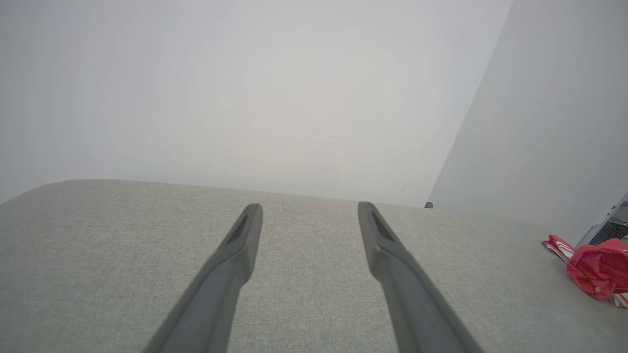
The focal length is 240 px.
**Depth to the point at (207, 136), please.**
~59.0 cm.

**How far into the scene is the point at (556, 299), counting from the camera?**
~31.3 cm.

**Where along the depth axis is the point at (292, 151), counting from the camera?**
~64.0 cm.

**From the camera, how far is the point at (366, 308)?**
~24.6 cm.

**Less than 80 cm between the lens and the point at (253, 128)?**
Yes.

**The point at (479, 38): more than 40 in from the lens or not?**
No.

